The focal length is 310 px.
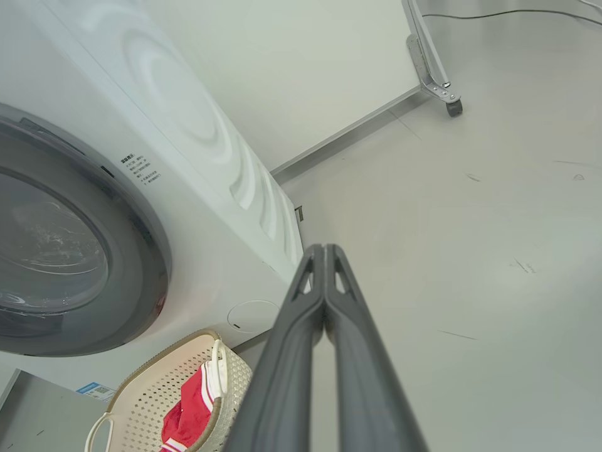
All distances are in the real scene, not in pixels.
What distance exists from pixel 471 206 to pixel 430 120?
0.406 metres

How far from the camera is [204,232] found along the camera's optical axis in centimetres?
49.5

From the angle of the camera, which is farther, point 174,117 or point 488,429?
point 174,117

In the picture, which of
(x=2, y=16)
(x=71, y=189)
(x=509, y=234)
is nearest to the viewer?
(x=2, y=16)

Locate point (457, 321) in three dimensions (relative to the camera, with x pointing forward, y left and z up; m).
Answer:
(0.465, -0.246, -0.149)

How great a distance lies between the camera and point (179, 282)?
1.784 ft

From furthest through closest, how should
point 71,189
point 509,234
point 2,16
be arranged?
1. point 509,234
2. point 71,189
3. point 2,16

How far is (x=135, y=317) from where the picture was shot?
52.3cm

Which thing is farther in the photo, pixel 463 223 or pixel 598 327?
pixel 463 223

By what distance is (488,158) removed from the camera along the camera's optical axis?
66.8 centimetres

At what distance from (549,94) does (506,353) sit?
61.9cm

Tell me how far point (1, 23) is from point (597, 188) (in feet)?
2.703

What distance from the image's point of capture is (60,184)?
0.396 m

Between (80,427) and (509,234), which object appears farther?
(80,427)

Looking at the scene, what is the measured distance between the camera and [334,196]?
0.937 m

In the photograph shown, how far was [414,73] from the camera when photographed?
0.942 meters

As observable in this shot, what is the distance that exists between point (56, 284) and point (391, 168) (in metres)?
0.805

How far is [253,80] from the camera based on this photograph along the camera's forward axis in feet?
3.030

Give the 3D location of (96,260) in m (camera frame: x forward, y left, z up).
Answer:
(0.531, 0.353, -0.060)

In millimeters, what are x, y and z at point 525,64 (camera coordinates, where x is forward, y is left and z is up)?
(787, -578, 416)

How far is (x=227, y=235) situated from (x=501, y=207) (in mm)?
500

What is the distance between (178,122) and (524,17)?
108.8 cm

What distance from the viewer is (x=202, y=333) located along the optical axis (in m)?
0.594
